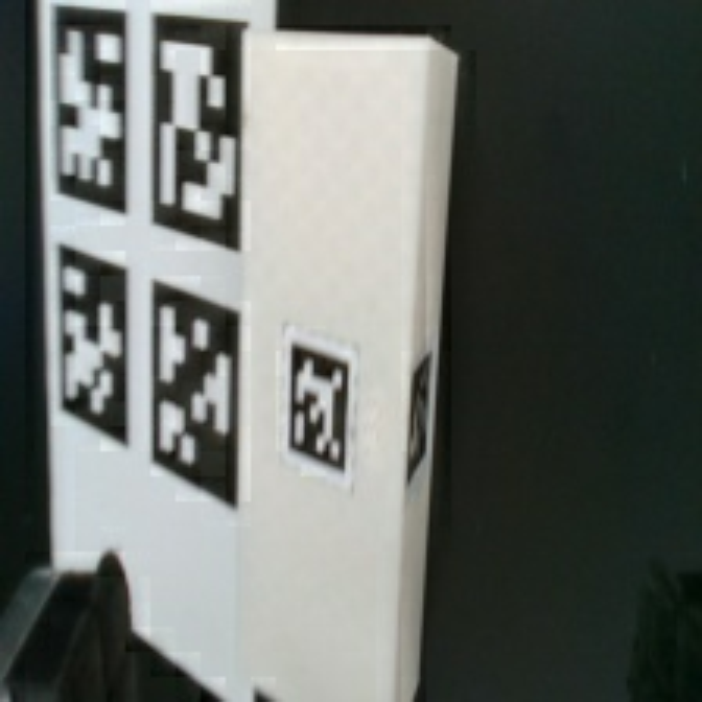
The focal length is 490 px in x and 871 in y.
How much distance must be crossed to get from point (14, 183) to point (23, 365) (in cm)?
5.3

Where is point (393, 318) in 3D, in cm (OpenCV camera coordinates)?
(1.0, -0.4, 13.6)

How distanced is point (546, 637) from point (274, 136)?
0.12 m

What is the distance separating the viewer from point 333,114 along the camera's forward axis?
138 millimetres

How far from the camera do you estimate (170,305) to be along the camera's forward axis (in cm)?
21.1

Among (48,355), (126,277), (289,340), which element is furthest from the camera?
(48,355)

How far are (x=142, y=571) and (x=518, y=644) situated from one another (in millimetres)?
171

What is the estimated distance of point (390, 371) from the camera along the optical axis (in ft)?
0.45

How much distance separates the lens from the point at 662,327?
0.14 meters

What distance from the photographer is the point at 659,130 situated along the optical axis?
5.15 inches

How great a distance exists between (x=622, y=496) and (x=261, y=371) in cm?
11.0

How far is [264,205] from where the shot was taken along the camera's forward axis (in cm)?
15.1

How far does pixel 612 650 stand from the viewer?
150 millimetres

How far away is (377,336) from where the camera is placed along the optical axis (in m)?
0.14

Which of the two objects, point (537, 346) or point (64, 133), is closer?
point (537, 346)

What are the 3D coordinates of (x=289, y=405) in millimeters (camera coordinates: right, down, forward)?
(-21, 11, 154)

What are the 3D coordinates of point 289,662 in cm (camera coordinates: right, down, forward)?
(-2.2, 5.9, 16.3)

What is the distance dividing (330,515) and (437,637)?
5.1 centimetres

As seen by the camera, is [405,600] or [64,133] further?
[64,133]

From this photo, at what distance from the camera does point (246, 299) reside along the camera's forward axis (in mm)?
157

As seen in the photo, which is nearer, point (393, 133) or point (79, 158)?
point (393, 133)

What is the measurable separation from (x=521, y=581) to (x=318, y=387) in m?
0.07

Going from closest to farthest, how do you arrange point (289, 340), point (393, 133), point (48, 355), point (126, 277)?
point (393, 133) → point (289, 340) → point (126, 277) → point (48, 355)
